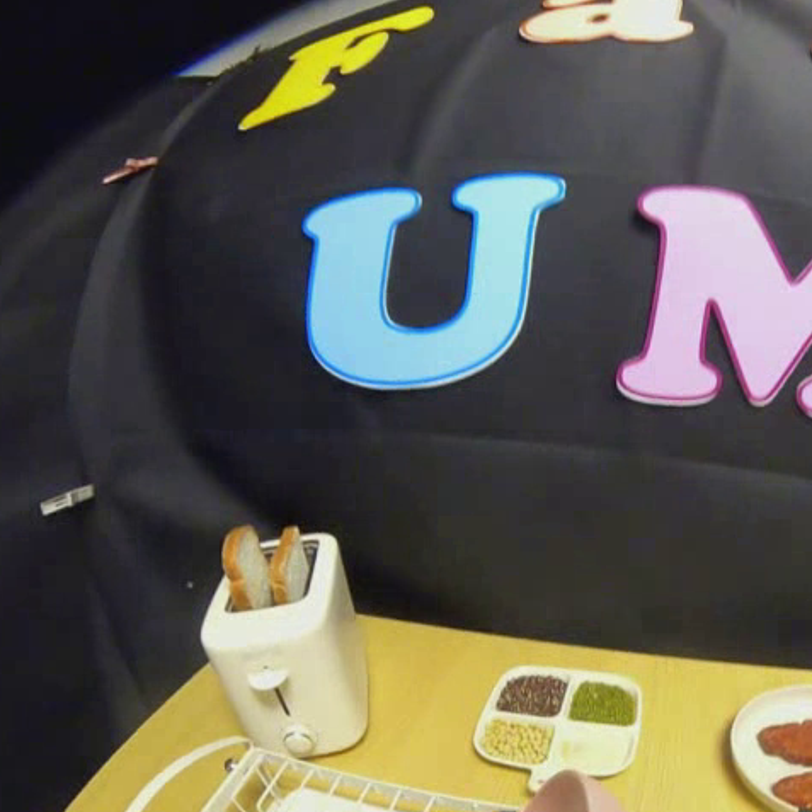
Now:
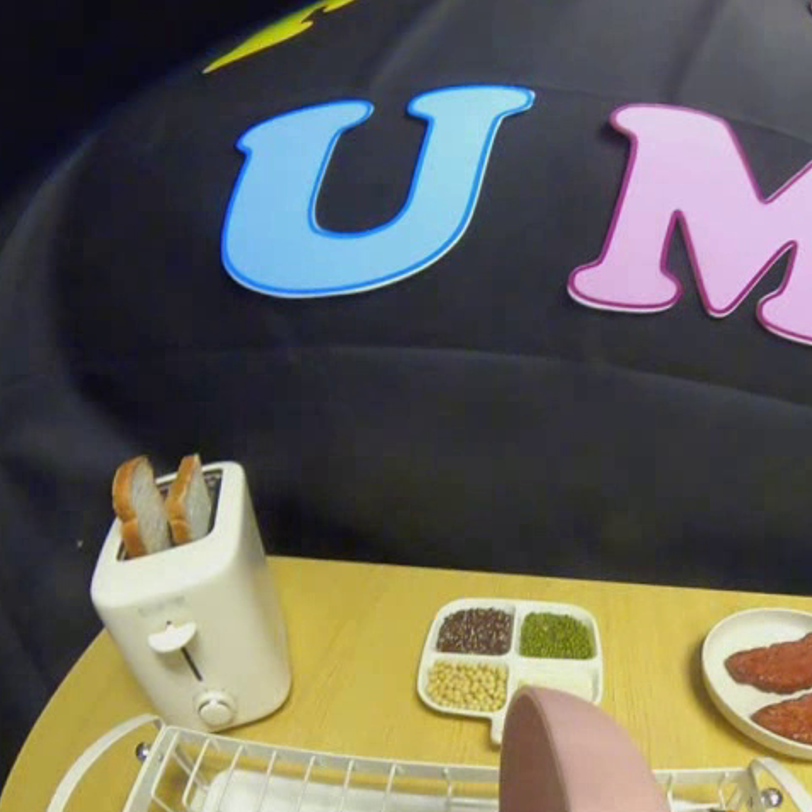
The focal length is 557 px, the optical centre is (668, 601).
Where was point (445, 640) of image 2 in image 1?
[504, 701]
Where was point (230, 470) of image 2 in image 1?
[325, 541]
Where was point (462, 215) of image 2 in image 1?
[515, 312]
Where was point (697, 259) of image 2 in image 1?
[734, 348]
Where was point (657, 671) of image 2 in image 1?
[690, 741]
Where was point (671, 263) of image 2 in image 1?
[710, 353]
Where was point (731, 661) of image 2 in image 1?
[762, 734]
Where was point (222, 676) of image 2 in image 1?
[307, 714]
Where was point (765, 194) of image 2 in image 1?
[793, 274]
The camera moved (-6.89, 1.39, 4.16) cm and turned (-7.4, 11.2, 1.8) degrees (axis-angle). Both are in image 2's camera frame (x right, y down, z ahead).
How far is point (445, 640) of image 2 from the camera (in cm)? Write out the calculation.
Same point in image 1: (504, 701)
Lens distortion: too large to triangulate
Depth ≈ 44.1 cm
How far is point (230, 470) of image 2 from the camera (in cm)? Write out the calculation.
Same point in image 1: (325, 541)
Lens distortion: too large to triangulate
Depth ≈ 34.1 cm
